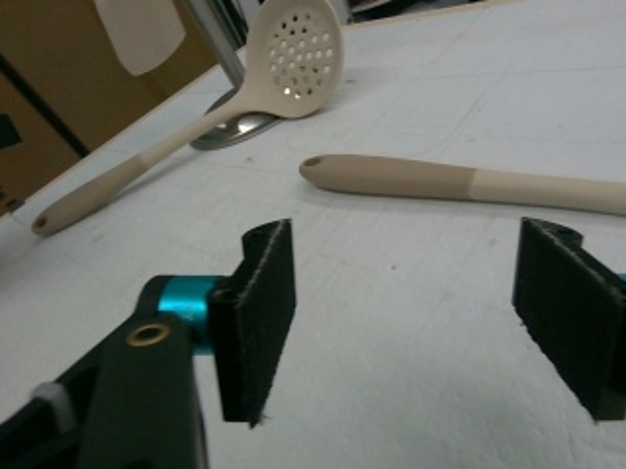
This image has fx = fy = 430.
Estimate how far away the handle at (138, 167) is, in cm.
38.2
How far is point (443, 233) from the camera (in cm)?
19.8
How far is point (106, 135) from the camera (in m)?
1.74
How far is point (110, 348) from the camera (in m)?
0.06
